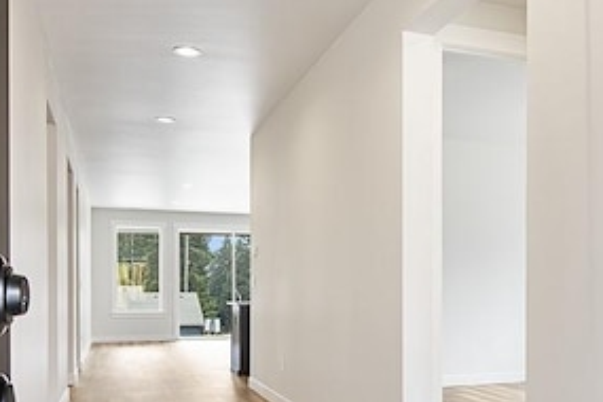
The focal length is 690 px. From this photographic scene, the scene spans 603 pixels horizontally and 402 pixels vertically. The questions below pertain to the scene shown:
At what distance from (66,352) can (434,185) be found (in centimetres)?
462

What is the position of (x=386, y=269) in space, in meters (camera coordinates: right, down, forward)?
(0.44, 0.36, 3.52)

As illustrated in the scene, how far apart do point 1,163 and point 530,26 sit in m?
1.96

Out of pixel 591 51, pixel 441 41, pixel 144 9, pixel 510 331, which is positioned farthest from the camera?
pixel 510 331

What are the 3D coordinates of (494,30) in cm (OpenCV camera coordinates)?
(101, -88, 361)

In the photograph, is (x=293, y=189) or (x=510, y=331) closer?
(x=293, y=189)

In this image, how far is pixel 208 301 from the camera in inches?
558

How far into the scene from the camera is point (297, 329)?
5226 mm

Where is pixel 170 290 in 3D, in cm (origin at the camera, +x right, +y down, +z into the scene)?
(-251, 181, 1394)

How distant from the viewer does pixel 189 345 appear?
12.5 meters

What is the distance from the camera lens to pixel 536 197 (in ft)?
7.22

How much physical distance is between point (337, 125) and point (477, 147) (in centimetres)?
327

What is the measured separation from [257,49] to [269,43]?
151 mm

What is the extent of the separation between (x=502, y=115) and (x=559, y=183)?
4411mm

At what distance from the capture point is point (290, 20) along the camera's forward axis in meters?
4.18

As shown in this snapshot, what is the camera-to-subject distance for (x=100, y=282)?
44.9ft

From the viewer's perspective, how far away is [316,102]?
16.2ft

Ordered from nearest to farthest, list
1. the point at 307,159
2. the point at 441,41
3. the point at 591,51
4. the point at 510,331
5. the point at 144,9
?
the point at 591,51, the point at 441,41, the point at 144,9, the point at 307,159, the point at 510,331

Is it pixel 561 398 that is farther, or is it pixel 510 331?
pixel 510 331

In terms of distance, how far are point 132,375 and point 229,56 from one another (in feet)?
15.5

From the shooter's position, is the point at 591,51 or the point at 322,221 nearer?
the point at 591,51

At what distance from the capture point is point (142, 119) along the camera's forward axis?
22.3 ft

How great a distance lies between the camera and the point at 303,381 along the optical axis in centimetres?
498
